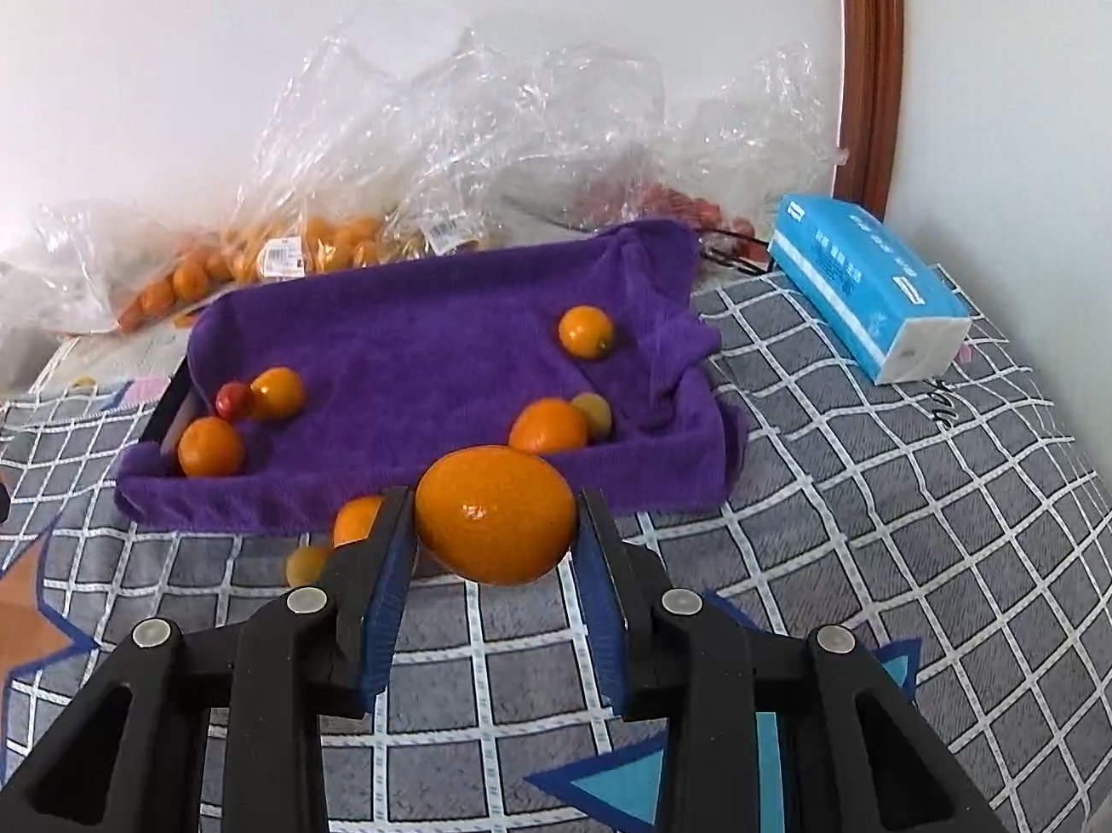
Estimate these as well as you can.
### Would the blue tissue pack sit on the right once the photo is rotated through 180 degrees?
no

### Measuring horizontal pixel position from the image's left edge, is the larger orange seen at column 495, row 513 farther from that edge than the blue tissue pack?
no

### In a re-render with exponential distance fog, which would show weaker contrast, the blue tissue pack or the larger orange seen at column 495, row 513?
the blue tissue pack

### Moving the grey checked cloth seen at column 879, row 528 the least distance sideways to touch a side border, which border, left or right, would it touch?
right

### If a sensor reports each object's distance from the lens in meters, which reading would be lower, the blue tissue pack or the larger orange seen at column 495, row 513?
the larger orange

